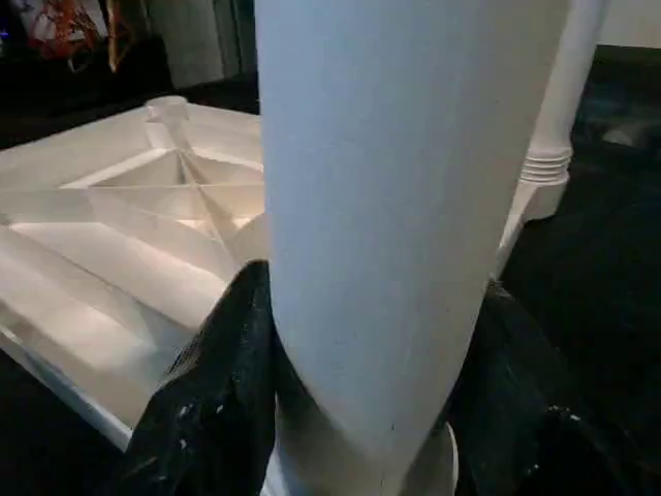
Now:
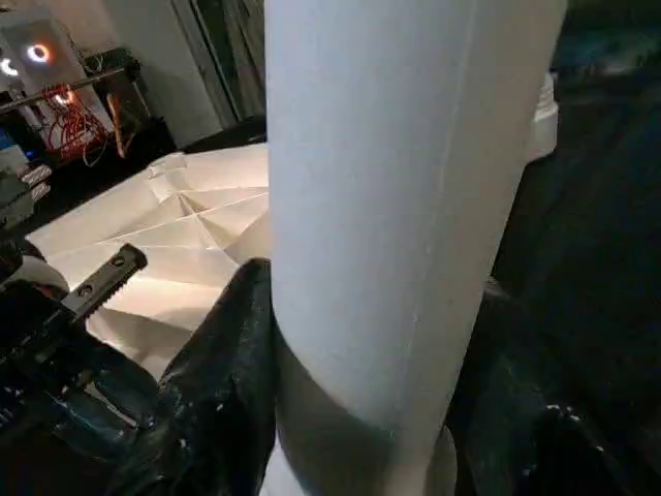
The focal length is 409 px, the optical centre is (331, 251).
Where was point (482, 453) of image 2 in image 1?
on the gripper
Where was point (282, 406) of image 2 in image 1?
on the gripper
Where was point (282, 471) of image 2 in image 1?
out of view
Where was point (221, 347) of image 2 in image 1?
on the gripper
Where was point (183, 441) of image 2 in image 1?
on the gripper
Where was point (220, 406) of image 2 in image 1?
on the gripper
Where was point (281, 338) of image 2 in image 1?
on the gripper
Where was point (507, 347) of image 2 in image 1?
on the gripper
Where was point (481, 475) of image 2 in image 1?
on the gripper
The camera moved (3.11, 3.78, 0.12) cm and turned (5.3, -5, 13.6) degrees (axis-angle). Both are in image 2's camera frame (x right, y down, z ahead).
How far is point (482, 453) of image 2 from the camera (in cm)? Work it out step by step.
Same point in image 1: it moves with the camera, so can't triangulate
Estimated depth ≈ 6.6 cm
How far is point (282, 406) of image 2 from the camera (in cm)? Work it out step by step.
Same point in image 1: it moves with the camera, so can't triangulate
Estimated depth ≈ 7.6 cm
